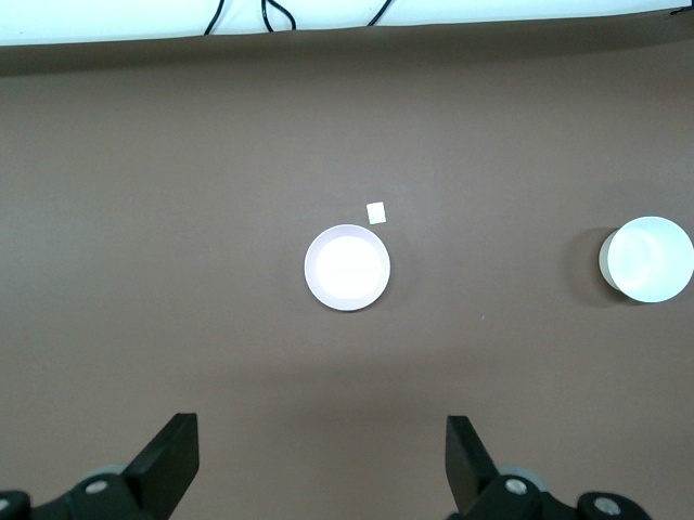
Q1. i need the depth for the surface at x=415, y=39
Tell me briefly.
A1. Roughly 62.2cm.

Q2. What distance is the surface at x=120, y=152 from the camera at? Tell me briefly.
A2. Estimated at 63.3cm.

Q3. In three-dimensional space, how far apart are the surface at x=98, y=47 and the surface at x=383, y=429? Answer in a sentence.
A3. The distance is about 72.0cm.

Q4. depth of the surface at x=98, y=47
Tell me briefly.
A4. Close to 63.5cm.

